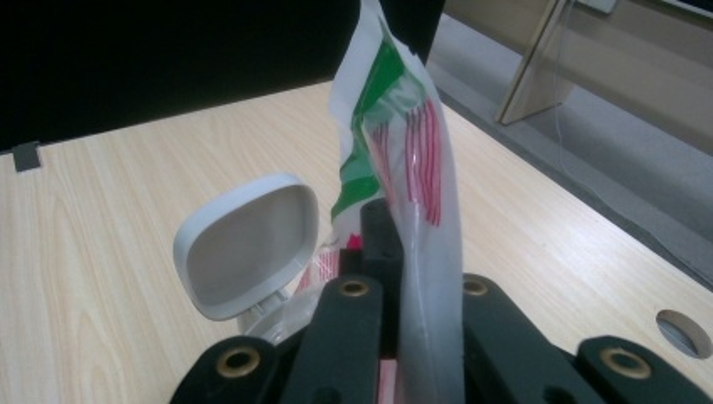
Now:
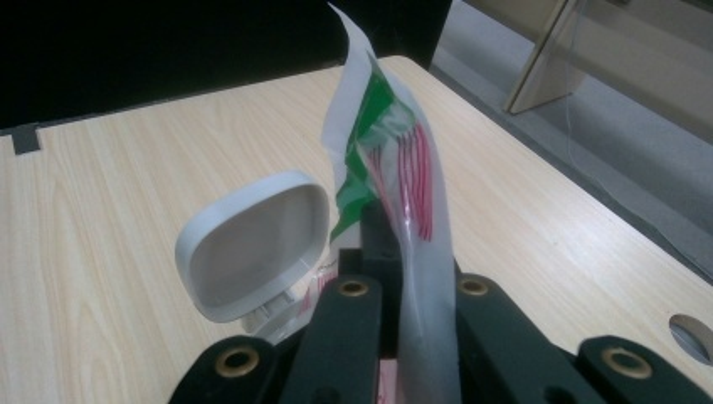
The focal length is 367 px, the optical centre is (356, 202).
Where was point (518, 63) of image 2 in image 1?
[507, 75]
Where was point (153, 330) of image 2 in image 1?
[152, 338]
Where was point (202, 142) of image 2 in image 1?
[198, 156]
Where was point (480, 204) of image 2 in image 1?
[470, 209]
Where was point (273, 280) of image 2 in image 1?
[267, 279]
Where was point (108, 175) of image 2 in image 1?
[107, 190]
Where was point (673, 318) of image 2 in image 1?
[660, 314]
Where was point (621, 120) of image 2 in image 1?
[610, 128]
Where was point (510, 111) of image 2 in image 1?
[501, 122]
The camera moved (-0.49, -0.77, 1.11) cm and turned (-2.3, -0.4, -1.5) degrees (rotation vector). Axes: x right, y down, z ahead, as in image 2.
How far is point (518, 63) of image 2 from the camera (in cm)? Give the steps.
In image 1: (507, 75)
Lens distortion: small
Corrected for the turn = (507, 75) rotated by (2.3, 0.4, 1.5) degrees = (516, 62)
Shift in x = 516 − 518 = -2 px, too small to triangulate
Depth ≈ 223.2 cm
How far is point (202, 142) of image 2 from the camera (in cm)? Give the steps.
In image 1: (198, 156)
Lens distortion: small
Corrected for the turn = (198, 156) rotated by (2.3, 0.4, 1.5) degrees = (202, 137)
Shift in y = 137 − 142 = -5 px, too small to triangulate
Depth ≈ 42.5 cm
